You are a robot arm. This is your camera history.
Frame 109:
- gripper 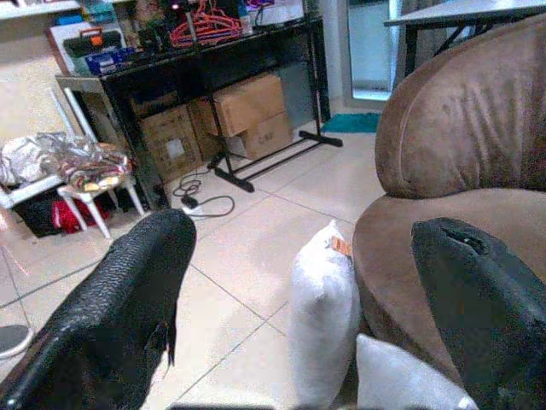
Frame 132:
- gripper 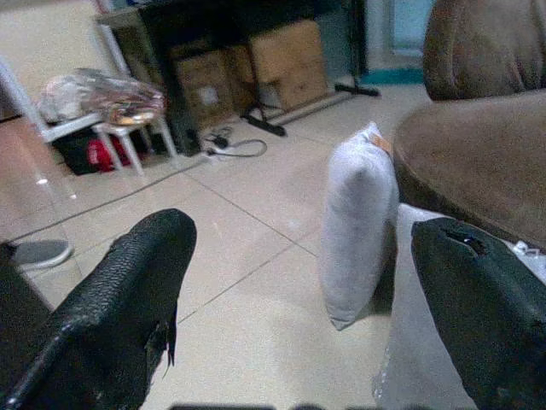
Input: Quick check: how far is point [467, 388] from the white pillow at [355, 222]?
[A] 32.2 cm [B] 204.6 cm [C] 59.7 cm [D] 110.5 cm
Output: C
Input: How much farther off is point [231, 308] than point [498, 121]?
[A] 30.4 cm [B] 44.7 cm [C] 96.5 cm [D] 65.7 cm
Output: A
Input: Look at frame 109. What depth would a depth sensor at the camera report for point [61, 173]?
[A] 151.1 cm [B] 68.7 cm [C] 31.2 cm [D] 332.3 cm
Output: A
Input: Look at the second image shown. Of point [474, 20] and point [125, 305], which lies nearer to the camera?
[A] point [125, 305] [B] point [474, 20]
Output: A
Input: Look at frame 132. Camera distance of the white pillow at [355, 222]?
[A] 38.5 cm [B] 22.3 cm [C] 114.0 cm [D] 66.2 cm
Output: D
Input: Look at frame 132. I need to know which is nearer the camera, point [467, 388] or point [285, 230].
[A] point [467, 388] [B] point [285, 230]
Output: A
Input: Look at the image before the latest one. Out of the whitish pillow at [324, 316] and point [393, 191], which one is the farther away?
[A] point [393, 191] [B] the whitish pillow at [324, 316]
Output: A
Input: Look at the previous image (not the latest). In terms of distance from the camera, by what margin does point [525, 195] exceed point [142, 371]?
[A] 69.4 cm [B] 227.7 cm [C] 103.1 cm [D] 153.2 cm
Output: A
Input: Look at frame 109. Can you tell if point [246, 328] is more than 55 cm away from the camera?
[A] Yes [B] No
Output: A
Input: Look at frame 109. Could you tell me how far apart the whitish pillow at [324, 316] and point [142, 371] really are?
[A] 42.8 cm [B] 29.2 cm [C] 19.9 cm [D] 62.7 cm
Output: D
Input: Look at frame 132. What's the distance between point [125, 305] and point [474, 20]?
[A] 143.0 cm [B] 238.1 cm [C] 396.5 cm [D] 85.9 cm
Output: D
